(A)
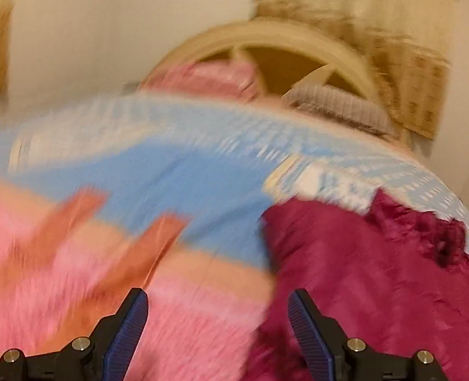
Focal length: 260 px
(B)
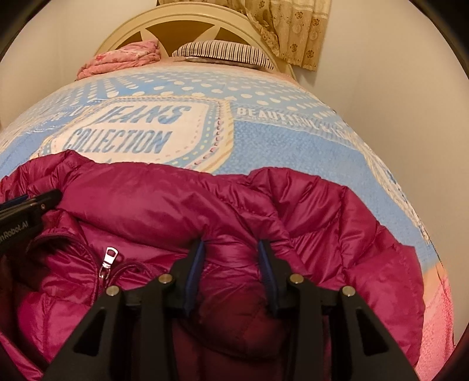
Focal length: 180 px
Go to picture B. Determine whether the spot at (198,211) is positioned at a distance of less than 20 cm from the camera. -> Yes
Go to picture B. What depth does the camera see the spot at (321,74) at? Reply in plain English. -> Roughly 111.1 cm.
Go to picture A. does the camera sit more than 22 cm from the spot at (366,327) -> No
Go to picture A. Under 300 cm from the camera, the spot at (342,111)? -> Yes
